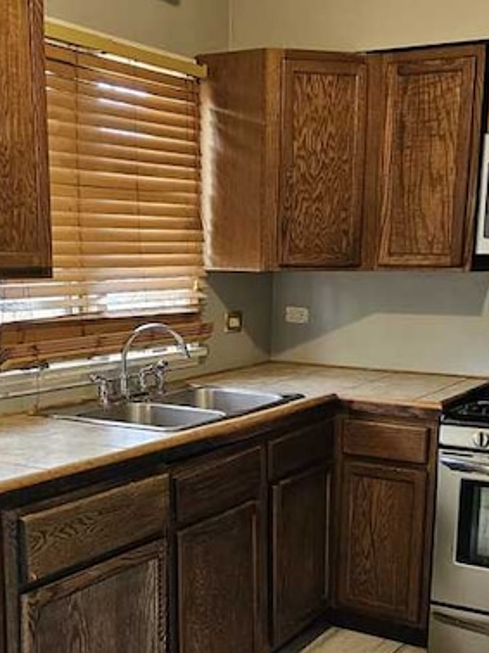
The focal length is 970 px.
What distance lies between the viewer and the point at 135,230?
3532mm

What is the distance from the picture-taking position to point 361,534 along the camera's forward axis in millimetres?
3477

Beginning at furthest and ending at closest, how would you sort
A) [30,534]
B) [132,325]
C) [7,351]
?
[132,325] → [7,351] → [30,534]

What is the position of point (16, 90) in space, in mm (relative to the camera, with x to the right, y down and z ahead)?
(-576, -584, 2577)

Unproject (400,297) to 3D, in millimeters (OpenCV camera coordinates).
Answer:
(638, -109, 4036)

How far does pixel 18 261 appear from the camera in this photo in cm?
258

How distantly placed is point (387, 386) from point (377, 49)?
1.27m

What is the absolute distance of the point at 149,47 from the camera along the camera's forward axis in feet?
11.9

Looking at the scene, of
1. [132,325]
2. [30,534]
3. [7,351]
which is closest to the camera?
[30,534]

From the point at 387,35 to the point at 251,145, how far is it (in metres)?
0.67

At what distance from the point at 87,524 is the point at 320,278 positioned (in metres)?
2.14

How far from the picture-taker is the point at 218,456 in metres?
2.86

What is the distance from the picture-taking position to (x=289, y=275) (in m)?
4.31

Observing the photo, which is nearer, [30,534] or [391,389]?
[30,534]

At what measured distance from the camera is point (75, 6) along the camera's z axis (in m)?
3.27

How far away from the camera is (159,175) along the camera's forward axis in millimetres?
3660

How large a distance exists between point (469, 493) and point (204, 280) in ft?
4.49

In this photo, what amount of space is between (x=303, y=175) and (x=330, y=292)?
26.4 inches

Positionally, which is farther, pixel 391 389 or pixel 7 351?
pixel 391 389

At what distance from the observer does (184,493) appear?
2691mm

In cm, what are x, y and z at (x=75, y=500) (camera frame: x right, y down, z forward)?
(-41, 42, 230)

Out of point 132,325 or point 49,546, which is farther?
point 132,325

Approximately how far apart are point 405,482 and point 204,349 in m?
1.00
